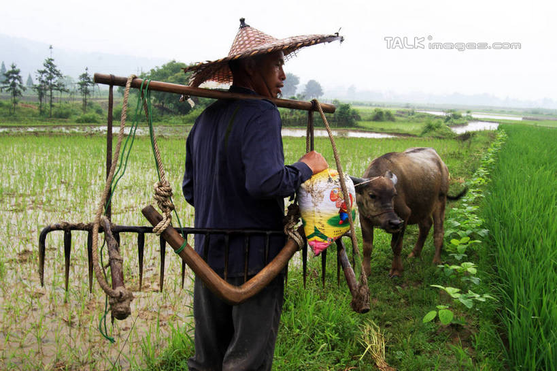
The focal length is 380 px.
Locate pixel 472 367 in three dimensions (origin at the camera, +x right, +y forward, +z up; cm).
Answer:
(113, 224, -106)

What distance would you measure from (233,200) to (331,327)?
161cm

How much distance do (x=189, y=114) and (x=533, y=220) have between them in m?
22.1

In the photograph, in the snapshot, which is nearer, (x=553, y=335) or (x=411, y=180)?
(x=553, y=335)

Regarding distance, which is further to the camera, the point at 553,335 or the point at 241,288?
the point at 553,335

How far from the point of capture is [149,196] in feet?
19.4

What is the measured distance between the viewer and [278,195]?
54.4 inches

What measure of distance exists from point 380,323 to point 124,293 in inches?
91.8

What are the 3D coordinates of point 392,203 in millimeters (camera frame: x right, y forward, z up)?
(925, 3131, -144)

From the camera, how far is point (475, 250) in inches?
159

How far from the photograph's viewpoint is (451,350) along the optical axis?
2602 mm

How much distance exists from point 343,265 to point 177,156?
26.1 feet

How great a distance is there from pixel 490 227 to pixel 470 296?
1614 mm

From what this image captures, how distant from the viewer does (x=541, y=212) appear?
338 cm

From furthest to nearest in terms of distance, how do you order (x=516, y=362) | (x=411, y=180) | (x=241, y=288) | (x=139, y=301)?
1. (x=411, y=180)
2. (x=139, y=301)
3. (x=516, y=362)
4. (x=241, y=288)

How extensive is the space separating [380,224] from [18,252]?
3435mm

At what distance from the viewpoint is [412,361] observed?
2471mm

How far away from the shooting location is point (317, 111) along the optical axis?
1863 mm

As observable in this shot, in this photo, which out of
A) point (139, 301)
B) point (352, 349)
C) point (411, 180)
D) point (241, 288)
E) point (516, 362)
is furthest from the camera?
point (411, 180)

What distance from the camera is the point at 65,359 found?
2396 mm

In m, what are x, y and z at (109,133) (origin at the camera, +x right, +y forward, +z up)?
(-0.66, 1.50, 0.20)

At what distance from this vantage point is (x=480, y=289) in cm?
297

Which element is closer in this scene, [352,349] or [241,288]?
[241,288]
